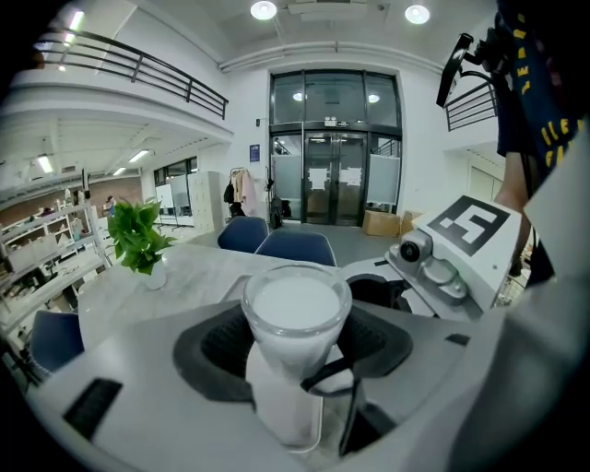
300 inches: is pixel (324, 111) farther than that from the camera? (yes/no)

no

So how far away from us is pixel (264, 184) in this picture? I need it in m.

3.432

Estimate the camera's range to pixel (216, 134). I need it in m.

2.713

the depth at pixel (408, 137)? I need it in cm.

244.0

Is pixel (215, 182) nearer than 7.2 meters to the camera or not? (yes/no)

yes

